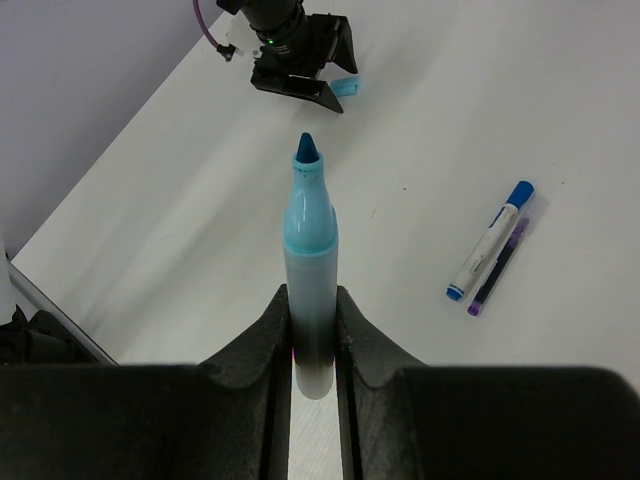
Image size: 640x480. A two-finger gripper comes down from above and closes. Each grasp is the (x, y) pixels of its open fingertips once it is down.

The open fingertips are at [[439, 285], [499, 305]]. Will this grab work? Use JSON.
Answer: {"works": false, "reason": "off_balance"}

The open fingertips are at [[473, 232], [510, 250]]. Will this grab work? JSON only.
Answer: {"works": true}

